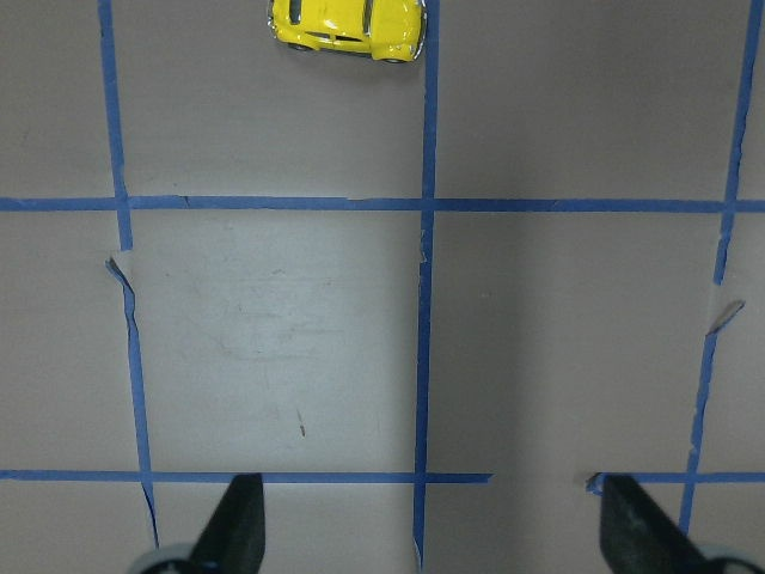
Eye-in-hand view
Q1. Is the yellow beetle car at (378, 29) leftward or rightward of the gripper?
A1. left

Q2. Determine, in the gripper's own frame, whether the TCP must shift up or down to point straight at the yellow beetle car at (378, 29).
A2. up

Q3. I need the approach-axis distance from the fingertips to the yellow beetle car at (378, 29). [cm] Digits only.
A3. 25.5

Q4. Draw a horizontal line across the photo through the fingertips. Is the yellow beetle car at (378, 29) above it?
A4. yes

